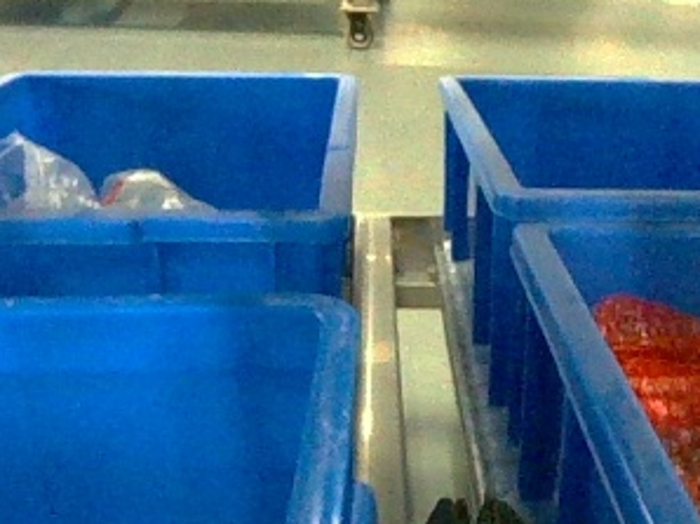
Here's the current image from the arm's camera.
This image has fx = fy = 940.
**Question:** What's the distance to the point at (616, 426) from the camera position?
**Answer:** Roughly 32.1 centimetres from the viewpoint.

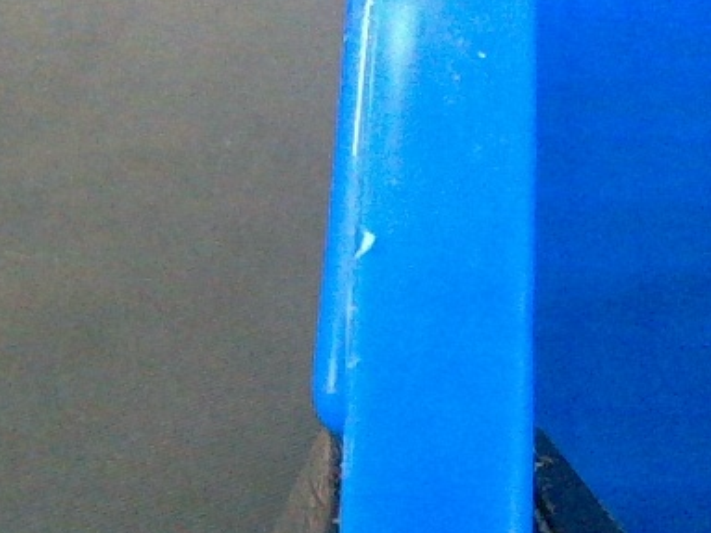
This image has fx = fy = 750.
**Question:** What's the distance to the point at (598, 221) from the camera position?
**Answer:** Roughly 23.1 centimetres from the viewpoint.

